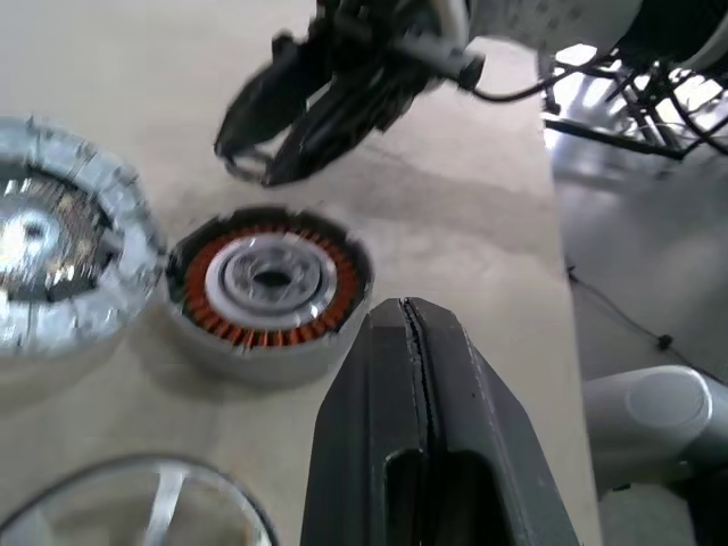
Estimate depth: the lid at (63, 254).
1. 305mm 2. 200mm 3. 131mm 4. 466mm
3
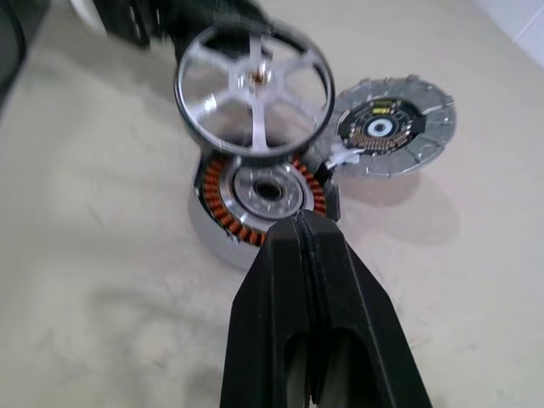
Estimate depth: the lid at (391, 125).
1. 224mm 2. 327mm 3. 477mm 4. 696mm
1
